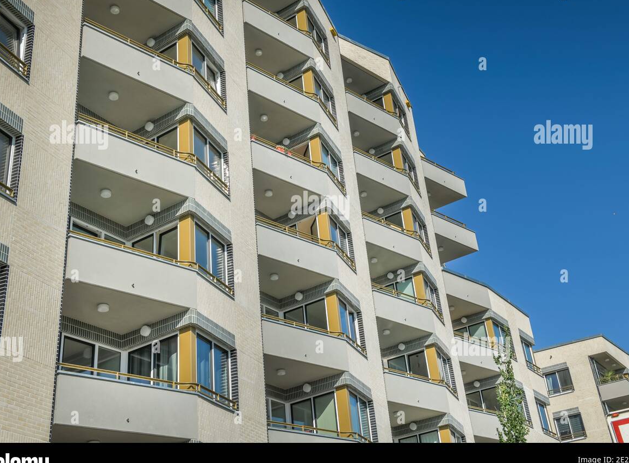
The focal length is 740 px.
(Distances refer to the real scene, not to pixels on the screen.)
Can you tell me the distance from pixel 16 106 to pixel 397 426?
70.6ft

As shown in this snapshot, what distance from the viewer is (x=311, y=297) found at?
94.0 feet

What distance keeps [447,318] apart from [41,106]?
24268 mm

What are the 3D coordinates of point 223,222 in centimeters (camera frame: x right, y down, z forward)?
(-294, -28, 2380)

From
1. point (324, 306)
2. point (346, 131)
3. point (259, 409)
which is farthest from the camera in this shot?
point (346, 131)

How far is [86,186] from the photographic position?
2165 cm

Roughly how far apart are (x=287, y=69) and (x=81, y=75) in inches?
540

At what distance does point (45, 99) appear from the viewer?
18849mm

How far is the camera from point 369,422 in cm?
2730

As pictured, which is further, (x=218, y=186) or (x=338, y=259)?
(x=338, y=259)

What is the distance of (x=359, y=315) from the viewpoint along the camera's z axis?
29894 mm

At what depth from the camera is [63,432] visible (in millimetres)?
17392

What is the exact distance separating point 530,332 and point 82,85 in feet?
112

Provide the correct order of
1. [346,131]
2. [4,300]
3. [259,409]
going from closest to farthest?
[4,300]
[259,409]
[346,131]

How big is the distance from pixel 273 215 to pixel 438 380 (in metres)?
10.3

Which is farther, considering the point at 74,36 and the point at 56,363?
the point at 74,36

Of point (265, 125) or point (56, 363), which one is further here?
point (265, 125)

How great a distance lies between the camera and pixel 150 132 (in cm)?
2485

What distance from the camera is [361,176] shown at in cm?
3620

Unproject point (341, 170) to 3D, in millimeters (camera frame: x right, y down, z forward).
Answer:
(1249, -2821, 33865)

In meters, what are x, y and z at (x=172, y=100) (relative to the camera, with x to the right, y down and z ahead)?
(-4.66, -4.30, 24.27)

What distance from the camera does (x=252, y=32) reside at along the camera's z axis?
32925mm

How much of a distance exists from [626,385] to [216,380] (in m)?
40.5
